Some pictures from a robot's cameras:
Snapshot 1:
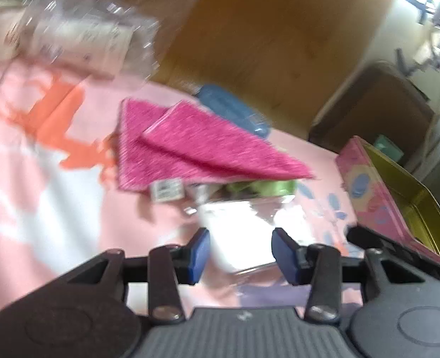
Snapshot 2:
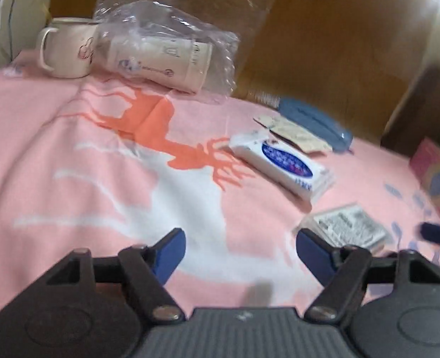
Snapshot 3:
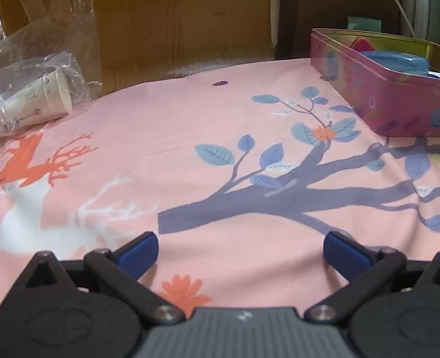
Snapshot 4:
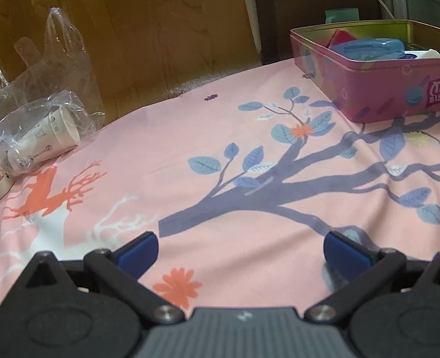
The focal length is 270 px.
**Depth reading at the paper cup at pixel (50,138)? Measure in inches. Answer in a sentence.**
The camera depth at the paper cup at pixel (50,138) is 15.8 in.

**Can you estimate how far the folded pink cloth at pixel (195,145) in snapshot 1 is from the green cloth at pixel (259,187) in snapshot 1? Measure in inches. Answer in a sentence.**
As the crow flies, the green cloth at pixel (259,187) in snapshot 1 to the folded pink cloth at pixel (195,145) in snapshot 1 is 3.0 in.

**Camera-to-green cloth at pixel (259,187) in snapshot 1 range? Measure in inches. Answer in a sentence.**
The distance from the camera to the green cloth at pixel (259,187) in snapshot 1 is 10.4 in.

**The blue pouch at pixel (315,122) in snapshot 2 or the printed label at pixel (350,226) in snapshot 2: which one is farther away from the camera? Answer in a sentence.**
Measured from the camera, the farther of the blue pouch at pixel (315,122) in snapshot 2 and the printed label at pixel (350,226) in snapshot 2 is the blue pouch.

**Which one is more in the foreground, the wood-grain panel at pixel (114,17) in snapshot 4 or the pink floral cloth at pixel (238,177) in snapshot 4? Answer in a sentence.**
Checking the wood-grain panel at pixel (114,17) in snapshot 4 against the pink floral cloth at pixel (238,177) in snapshot 4, the one with less depth is the pink floral cloth.

